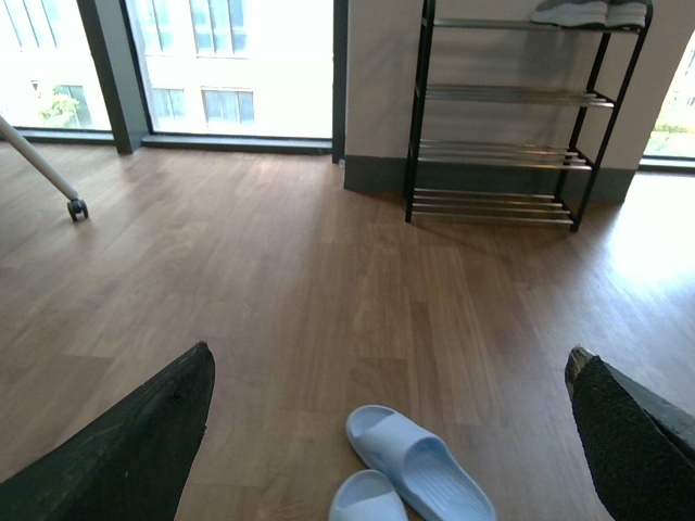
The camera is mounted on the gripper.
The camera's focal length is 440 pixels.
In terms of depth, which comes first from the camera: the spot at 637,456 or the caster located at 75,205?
spot at 637,456

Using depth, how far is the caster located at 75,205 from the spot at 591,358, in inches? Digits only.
57.9

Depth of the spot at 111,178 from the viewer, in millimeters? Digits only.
1552

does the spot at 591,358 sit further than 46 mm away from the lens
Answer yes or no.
Yes

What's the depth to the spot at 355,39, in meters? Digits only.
1.235

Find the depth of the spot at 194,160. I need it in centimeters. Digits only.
174.8

